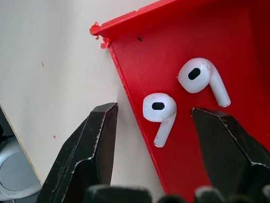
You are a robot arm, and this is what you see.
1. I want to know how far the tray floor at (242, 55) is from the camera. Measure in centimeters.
approx. 10.0 cm
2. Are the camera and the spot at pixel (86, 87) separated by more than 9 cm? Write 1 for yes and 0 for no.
1
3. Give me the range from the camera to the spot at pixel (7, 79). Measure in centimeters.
approx. 11.5 cm
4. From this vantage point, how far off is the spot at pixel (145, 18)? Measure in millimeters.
approx. 85 mm
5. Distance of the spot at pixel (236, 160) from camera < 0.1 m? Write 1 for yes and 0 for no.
1
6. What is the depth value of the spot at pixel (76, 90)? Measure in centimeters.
approx. 11.4 cm
